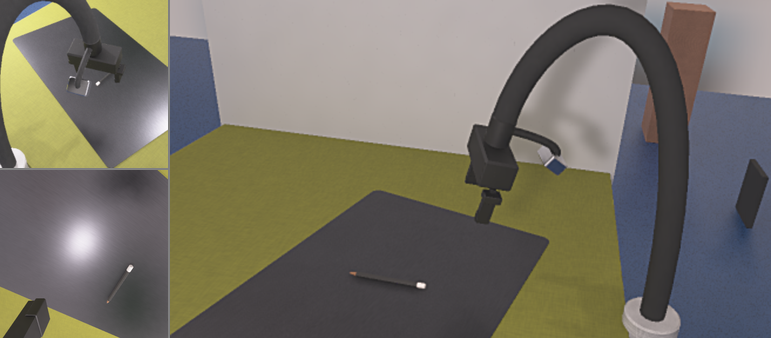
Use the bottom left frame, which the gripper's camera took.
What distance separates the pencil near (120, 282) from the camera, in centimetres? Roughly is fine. 31 centimetres
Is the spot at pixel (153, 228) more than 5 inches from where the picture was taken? Yes
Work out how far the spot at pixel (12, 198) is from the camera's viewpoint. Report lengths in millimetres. 263 millimetres
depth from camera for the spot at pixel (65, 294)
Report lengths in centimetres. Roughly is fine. 40 centimetres
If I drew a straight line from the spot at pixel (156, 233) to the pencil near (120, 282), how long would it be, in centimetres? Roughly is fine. 13 centimetres
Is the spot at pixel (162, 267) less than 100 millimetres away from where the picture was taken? No
